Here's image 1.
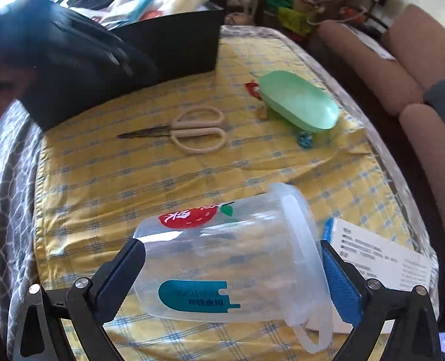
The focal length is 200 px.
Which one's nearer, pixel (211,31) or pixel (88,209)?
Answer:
pixel (88,209)
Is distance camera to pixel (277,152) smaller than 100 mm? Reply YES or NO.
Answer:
NO
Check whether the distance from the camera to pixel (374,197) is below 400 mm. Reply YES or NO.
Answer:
YES
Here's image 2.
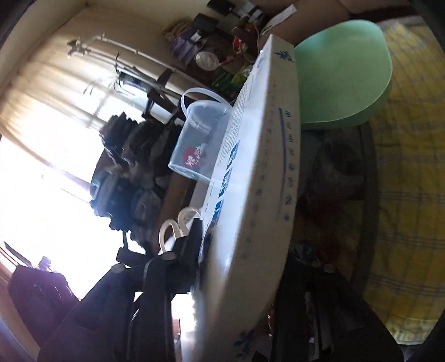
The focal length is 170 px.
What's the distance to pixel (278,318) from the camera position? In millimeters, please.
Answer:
42 mm
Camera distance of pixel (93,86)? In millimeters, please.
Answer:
1069 mm
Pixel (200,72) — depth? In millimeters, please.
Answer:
1422 mm
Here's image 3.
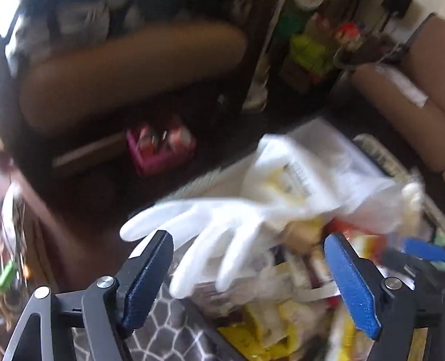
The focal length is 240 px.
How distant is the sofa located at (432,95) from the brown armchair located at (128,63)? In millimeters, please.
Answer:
1568 mm
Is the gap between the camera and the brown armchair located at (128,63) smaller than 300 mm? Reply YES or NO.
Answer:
NO
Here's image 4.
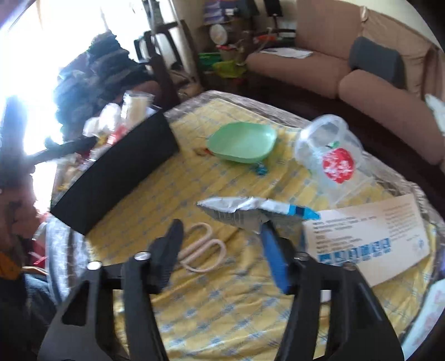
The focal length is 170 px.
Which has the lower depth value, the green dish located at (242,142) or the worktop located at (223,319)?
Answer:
the worktop
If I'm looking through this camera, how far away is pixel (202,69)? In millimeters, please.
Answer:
1235 mm
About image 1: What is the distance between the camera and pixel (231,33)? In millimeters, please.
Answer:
406 mm
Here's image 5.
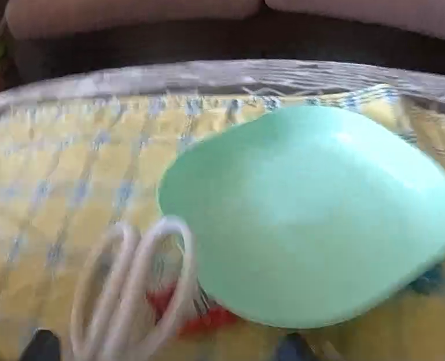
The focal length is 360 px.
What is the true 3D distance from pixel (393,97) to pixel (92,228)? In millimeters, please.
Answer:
212 mm
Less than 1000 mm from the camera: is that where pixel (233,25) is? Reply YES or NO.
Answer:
YES
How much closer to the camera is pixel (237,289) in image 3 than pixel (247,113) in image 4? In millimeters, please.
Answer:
242 mm
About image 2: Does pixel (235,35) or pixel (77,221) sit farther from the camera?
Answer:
pixel (77,221)
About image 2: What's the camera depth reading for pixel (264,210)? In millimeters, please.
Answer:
64 mm
